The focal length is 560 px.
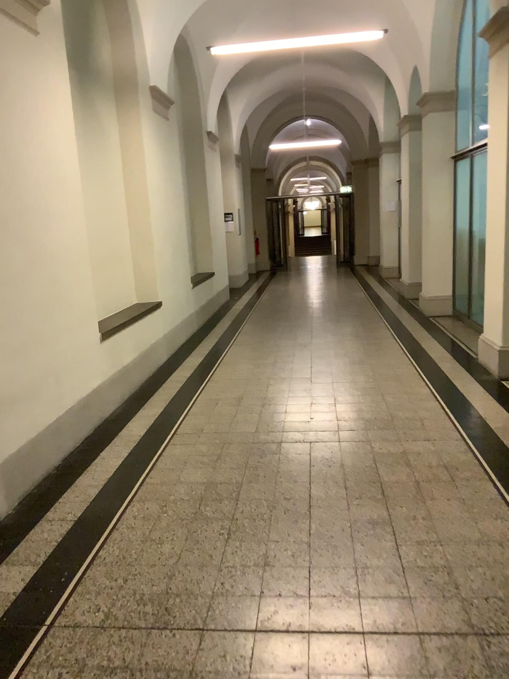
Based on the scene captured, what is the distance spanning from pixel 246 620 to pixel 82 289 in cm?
291

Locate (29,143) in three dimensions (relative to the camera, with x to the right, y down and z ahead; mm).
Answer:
(-1409, -1186, 3537)

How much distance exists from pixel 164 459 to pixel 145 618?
5.01 ft

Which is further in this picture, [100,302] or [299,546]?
[100,302]

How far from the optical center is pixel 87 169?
466 cm

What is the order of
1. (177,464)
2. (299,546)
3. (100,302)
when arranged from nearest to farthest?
1. (299,546)
2. (177,464)
3. (100,302)

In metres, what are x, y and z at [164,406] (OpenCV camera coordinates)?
(-0.76, 0.63, 4.79)

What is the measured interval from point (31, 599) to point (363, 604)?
137cm

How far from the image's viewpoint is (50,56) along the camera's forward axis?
3934 mm

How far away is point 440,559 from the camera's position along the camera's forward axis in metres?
2.47

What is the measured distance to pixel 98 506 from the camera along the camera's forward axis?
3131 mm

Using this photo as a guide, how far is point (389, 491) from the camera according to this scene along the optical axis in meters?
3.11

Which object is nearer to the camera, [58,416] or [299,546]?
[299,546]

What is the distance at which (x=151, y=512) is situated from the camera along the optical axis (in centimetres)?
303

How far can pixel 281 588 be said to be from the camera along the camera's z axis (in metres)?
2.35

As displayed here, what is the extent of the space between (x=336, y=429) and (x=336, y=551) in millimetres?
1502

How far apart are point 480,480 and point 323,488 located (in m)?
0.87

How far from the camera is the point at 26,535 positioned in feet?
9.45

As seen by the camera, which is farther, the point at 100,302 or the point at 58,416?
the point at 100,302

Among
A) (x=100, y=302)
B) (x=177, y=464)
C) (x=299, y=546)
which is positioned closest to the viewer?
(x=299, y=546)

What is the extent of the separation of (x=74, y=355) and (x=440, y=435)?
8.71ft

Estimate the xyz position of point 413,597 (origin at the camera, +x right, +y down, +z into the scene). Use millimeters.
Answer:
(639, 1055, 2244)

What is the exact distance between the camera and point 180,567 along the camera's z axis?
2.53 meters
